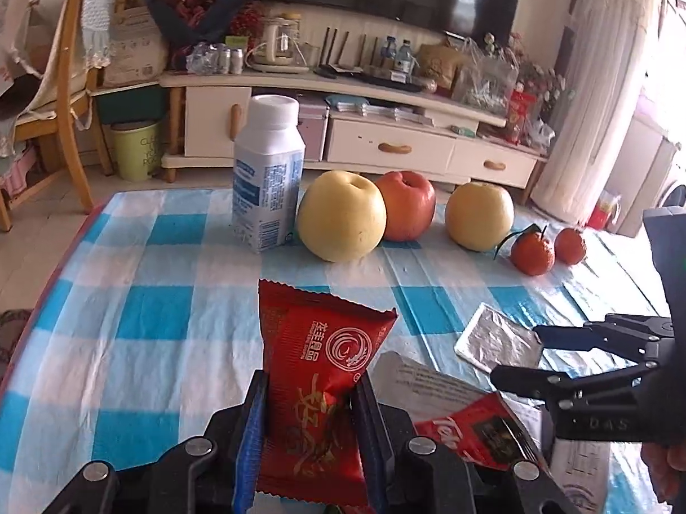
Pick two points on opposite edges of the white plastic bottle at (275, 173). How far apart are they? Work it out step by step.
Real span ≈ 5.7 cm
Edge pixels: (233, 171), (301, 175)
Apparent span = sqrt((301 - 233)^2 + (175 - 171)^2) = 68 px
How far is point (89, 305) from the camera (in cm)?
23.7
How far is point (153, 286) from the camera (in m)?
0.26
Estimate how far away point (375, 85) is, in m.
1.20
